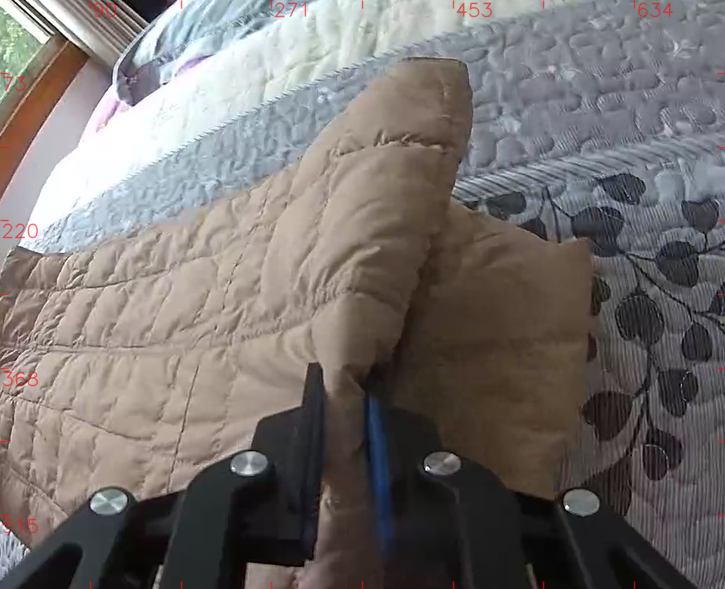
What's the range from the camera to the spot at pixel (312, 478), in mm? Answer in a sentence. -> It's 77 mm away.
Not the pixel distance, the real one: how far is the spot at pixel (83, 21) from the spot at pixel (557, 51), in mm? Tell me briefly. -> ~1956 mm
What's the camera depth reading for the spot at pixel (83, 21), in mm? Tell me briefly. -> About 1367 mm.
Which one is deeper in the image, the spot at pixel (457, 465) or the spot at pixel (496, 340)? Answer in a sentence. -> I'd go with the spot at pixel (496, 340).
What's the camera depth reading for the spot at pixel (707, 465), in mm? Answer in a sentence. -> I'd say 133 mm.
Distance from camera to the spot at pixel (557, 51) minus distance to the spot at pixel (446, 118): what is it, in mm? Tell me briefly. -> Estimated 102 mm.
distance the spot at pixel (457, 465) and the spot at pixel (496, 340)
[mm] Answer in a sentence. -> I'd say 99 mm.
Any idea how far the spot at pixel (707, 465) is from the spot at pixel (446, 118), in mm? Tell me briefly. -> Around 172 mm.
